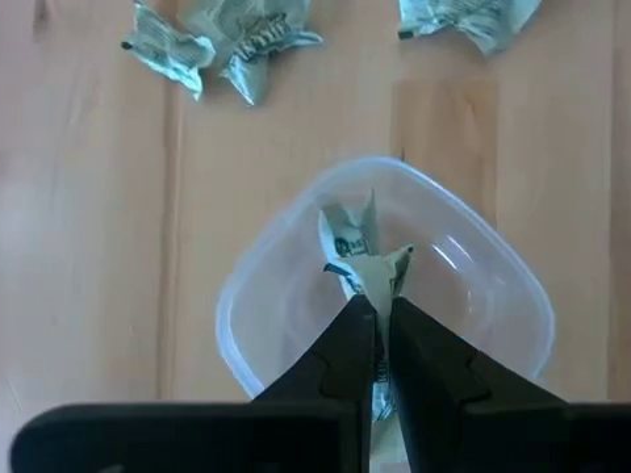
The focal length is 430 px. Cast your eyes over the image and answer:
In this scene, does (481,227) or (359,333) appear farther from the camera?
(481,227)

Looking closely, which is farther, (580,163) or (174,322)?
(174,322)

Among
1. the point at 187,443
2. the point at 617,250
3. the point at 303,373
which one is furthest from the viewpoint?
the point at 617,250

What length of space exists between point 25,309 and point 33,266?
2.1cm

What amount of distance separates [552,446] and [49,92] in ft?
0.802

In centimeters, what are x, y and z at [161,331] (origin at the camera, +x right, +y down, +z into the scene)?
(-6.8, 4.2, 19.2)

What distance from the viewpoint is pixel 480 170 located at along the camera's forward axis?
6.66 inches

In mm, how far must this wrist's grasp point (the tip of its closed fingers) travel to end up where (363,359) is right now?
38

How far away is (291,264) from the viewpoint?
0.182 meters

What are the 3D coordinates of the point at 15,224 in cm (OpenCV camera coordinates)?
(-14.2, -0.6, 21.0)

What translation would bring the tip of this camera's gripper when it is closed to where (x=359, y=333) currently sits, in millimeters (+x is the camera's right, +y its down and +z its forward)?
(-8, -1, -26)

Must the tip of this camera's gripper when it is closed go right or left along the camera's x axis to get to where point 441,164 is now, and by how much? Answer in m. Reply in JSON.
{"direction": "right", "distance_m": 0.035}

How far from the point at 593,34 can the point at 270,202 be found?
14.8cm

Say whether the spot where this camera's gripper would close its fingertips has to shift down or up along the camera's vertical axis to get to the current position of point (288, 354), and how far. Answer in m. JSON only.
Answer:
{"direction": "down", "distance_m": 0.030}

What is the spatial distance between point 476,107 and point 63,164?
0.618ft

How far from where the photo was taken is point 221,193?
0.624 ft

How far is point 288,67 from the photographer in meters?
0.187

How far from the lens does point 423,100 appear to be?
0.175 meters

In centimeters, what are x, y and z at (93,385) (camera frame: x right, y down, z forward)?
(-10.0, 6.8, 19.7)

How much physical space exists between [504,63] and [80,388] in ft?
0.764

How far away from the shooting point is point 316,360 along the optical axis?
0.233 feet

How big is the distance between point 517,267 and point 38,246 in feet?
0.703

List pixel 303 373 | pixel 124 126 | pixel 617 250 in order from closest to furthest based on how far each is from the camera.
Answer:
pixel 303 373
pixel 617 250
pixel 124 126

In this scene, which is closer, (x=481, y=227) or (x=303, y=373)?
(x=303, y=373)

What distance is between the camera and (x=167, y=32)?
7.52 inches

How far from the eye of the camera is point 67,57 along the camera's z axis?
0.209 m

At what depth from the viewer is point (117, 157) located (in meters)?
0.201
